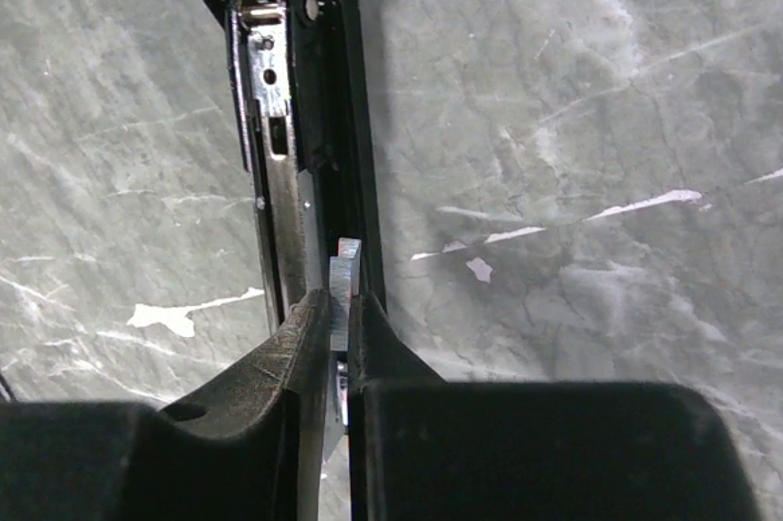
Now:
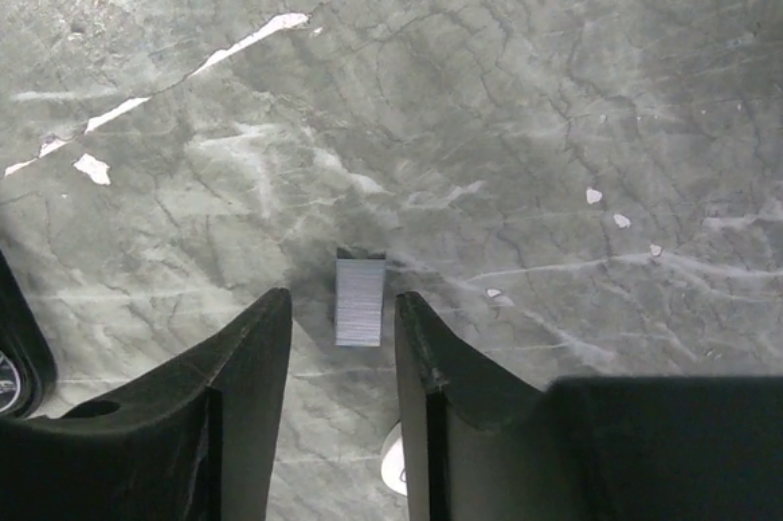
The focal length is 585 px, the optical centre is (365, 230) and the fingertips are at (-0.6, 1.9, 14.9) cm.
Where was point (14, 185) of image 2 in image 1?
[415, 268]
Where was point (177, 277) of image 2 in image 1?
[517, 362]
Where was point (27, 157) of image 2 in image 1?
[433, 250]
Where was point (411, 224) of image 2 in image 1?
[743, 374]
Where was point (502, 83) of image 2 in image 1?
out of view
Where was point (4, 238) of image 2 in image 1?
[393, 301]
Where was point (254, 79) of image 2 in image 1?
[638, 232]
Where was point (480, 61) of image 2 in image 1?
out of view
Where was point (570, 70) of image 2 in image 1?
out of view
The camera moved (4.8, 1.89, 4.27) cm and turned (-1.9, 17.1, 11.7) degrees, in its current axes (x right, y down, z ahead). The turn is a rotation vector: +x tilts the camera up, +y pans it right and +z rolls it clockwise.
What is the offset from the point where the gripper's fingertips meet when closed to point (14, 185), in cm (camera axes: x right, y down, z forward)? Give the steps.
Match in image 1: (415, 268)
Lens distortion: small
With the camera's turn undone = (415, 268) rotated by (1.9, -17.1, -11.7) degrees = (245, 256)
Parallax in x = 245 - 14 = 231 px
Pixels from centre = 245 - 365 = -120 px
Depth = (focal length × move right - pixels from centre × move ahead) / parallax = (585 × 4.8 - (-120) × 4.27) / 231 = (2808 - (-512.4)) / 231 = 3320.4 / 231 = 14.4 cm
Right of the camera = (x - centre x) × depth / focal length = (14 - 365) × 14.4 / 585 = -8.6 cm
Down from the camera = (y - centre y) × depth / focal length = (185 - 230) × 14.4 / 585 = -1.1 cm
Offset = (right, down, depth) - fingertips = (-8.6, -1.1, 14.4) - (-0.6, 1.9, 14.9) = (-8.0, -3.0, -0.5) cm
Would closing now pinch that exact spot? no
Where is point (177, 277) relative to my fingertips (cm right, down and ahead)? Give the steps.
Match in image 1: (517, 362)
Lens distortion: small
With the camera's turn undone = (517, 362) rotated by (1.9, -17.1, -11.7) degrees = (360, 323)
Parallax in x = 360 - 177 = 183 px
Pixels from centre = 360 - 365 = -5 px
Depth = (focal length × move right - pixels from centre × move ahead) / parallax = (585 × 4.8 - (-5) × 4.27) / 183 = (2808 - (-21.35)) / 183 = 2829.35 / 183 = 15.5 cm
Right of the camera = (x - centre x) × depth / focal length = (177 - 365) × 15.5 / 585 = -5.0 cm
Down from the camera = (y - centre y) × depth / focal length = (277 - 230) × 15.5 / 585 = 1.2 cm
Offset = (right, down, depth) - fingertips = (-5.0, 1.2, 15.5) - (-0.6, 1.9, 14.9) = (-4.4, -0.7, 0.6) cm
Would closing now pinch that exact spot? maybe
